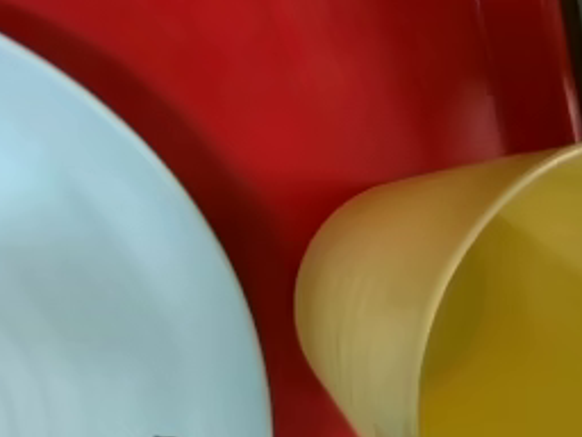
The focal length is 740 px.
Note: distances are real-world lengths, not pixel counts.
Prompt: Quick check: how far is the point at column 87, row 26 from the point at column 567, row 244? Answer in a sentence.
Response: Going straight from the point at column 87, row 26 to the point at column 567, row 244 covers 0.110 m.

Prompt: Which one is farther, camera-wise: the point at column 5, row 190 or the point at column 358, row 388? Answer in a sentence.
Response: Comparing the point at column 358, row 388 and the point at column 5, row 190, the more distant object is the point at column 5, row 190.

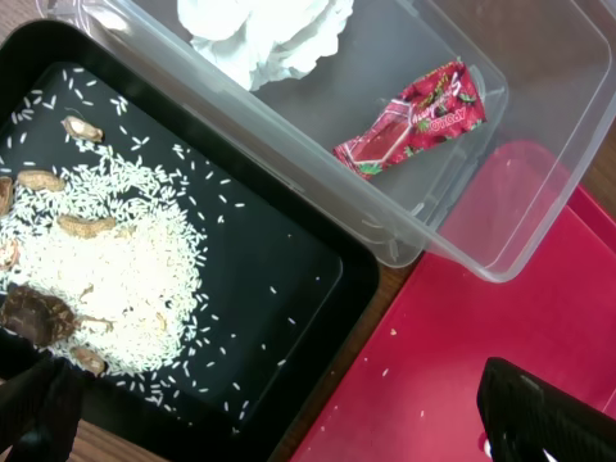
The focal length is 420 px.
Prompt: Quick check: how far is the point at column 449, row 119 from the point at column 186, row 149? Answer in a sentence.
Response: Going straight from the point at column 449, row 119 to the point at column 186, row 149 covers 0.201 m.

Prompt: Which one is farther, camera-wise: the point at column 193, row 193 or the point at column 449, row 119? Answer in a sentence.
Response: Comparing the point at column 449, row 119 and the point at column 193, row 193, the more distant object is the point at column 449, row 119.

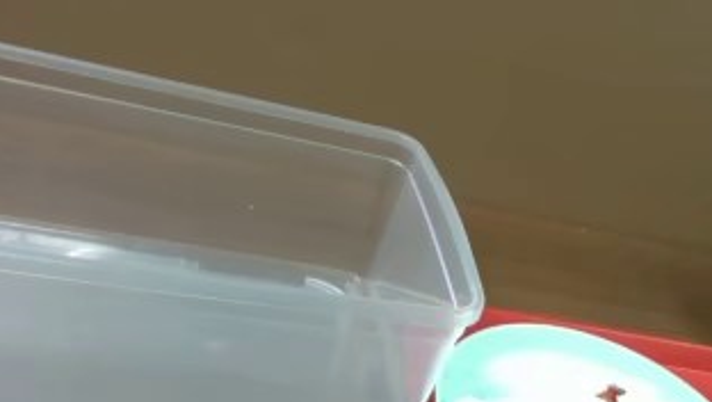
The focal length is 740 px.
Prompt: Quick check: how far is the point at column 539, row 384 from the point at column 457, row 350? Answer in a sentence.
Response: Going straight from the point at column 539, row 384 to the point at column 457, row 350 covers 0.061 m.

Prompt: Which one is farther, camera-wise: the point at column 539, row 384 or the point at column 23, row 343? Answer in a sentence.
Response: Comparing the point at column 23, row 343 and the point at column 539, row 384, the more distant object is the point at column 539, row 384.

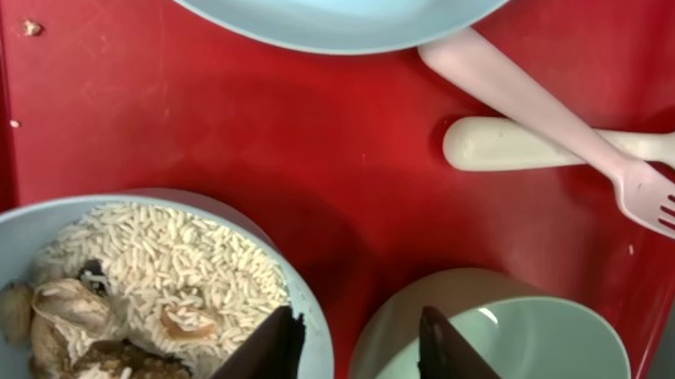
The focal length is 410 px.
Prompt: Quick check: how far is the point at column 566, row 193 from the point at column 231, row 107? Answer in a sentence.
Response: Going straight from the point at column 566, row 193 to the point at column 231, row 107 covers 0.150 m.

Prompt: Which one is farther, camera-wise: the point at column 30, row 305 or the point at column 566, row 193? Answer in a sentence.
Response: Comparing the point at column 566, row 193 and the point at column 30, row 305, the more distant object is the point at column 566, row 193.

